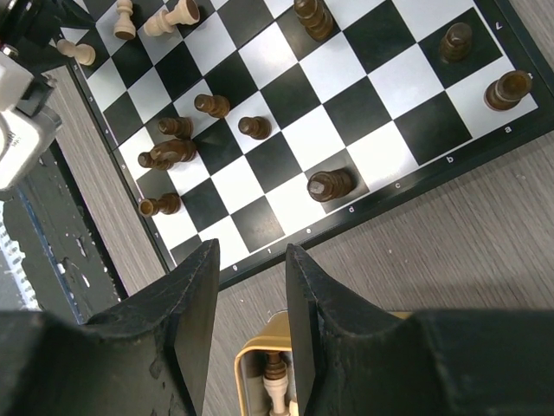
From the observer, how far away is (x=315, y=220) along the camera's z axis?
0.821 feet

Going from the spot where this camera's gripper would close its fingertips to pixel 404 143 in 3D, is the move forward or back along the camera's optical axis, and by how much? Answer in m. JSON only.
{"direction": "forward", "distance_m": 0.078}

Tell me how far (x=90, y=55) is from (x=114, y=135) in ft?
0.219

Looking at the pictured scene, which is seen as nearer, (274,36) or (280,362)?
(274,36)

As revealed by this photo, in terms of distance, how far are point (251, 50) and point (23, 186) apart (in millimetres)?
283

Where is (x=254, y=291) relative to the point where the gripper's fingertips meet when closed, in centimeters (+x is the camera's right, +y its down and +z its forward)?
(-0.7, 4.8, 14.2)

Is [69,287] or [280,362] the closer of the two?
[280,362]

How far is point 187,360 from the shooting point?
0.084 m

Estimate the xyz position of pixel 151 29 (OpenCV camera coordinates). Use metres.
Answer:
(-0.091, -0.129, 0.265)

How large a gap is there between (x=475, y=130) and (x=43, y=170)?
369mm

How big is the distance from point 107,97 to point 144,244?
127 mm

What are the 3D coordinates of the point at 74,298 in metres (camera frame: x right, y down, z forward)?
(-0.202, 0.090, 0.360)

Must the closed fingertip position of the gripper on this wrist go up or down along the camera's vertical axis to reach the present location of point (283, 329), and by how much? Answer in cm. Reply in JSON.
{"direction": "down", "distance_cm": 6.3}

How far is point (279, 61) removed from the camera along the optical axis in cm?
24.6

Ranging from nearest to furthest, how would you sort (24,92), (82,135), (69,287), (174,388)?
(174,388), (24,92), (82,135), (69,287)

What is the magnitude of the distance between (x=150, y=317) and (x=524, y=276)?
0.757 feet

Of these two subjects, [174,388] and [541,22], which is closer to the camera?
[174,388]

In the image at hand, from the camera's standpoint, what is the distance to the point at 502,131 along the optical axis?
209mm

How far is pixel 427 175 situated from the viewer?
0.736 feet

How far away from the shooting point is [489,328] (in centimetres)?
3.5

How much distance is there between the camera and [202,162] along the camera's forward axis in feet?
0.902

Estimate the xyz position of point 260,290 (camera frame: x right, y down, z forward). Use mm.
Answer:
(-14, 64, 289)

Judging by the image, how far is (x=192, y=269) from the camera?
0.111 meters

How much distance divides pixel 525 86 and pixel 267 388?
0.793 ft

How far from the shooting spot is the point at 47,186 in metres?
0.357

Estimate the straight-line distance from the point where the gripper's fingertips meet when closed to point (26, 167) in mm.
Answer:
110

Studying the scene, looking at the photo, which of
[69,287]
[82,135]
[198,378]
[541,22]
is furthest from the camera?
[69,287]
